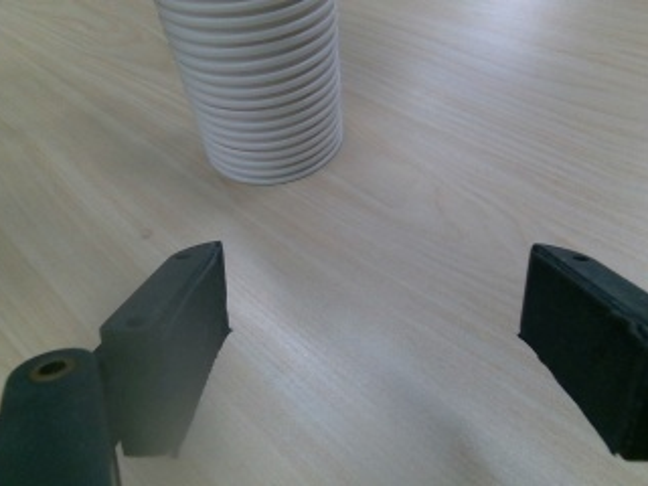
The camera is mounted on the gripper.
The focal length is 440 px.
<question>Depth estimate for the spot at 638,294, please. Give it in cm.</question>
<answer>It's 7.4 centimetres away.</answer>
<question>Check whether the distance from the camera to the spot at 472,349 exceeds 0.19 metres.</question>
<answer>no</answer>
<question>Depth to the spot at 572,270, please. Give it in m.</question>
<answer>It's 0.083 metres away.</answer>
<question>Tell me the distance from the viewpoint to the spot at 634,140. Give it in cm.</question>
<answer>21.1 centimetres, roughly.</answer>
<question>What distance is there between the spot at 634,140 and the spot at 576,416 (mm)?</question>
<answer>149 millimetres or so.</answer>
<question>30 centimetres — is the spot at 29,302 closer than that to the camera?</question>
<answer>yes</answer>
